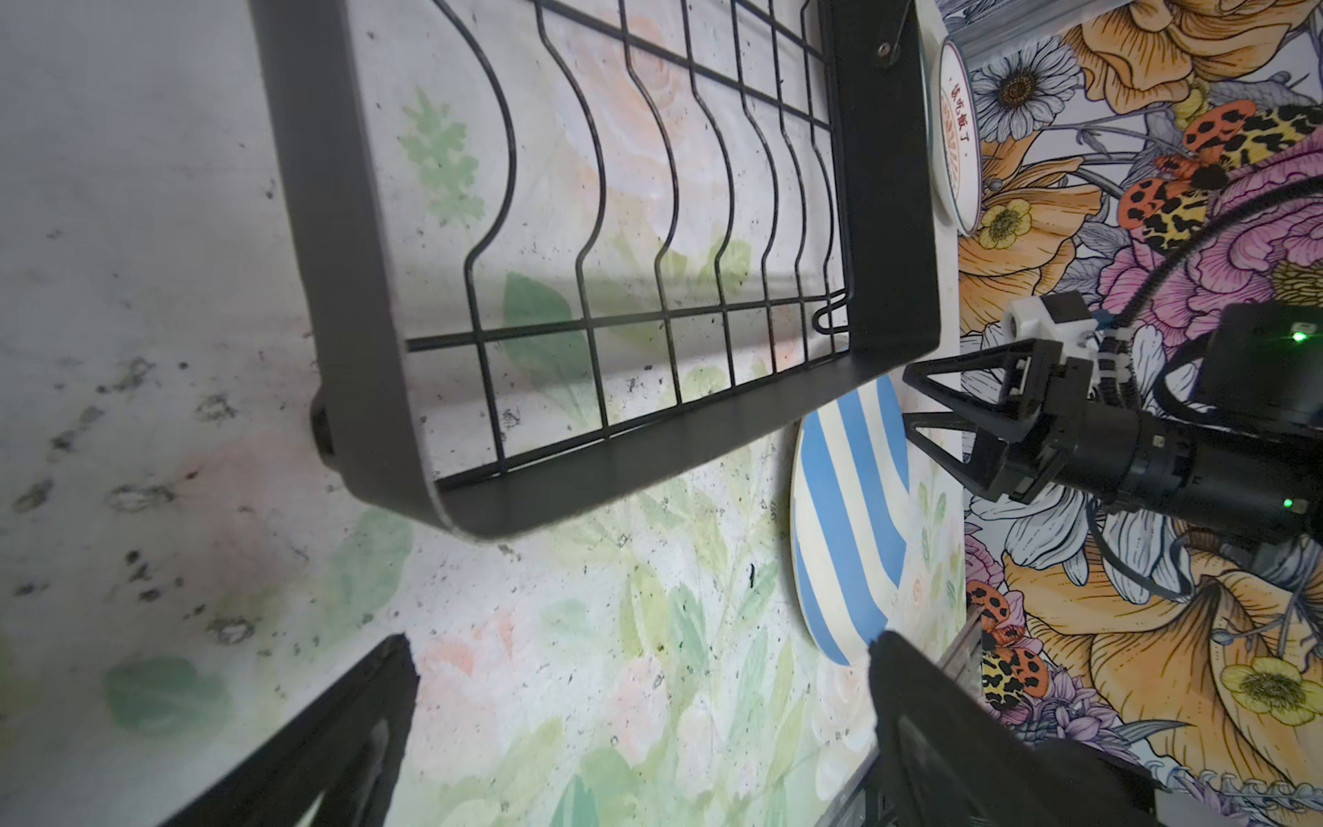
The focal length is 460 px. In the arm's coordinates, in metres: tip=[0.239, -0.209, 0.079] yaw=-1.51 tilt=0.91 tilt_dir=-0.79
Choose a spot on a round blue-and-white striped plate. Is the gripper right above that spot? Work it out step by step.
Round blue-and-white striped plate: at (852, 512)
Spot straight below the gripper: (484, 590)
Gap right in the picture ≈ 0.278 m
Gap up in the picture ≈ -0.008 m (as if seen from straight overhead; perspective puts the point's pixel above the landing spot)
Picture right, in the arm's axes = (cos(yaw), sin(yaw)) = (cos(-1.51), sin(-1.51)) = (0.061, -0.998)
Picture up, in the arm's axes = (-sin(yaw), cos(yaw)) = (0.998, 0.061)
Move = gap right × picture right + gap up × picture up = 0.278 × (0.061, -0.998) + (-0.008) × (0.998, 0.061) = (0.009, -0.278) m
Goal = tip + move = (0.239, -0.209) + (0.009, -0.278) = (0.248, -0.487) m
Distance to move = √(0.009² + (-0.278)²) = 0.278 m
Lined up (within 0.02 m)? 0.278 ≥ 0.02, so no
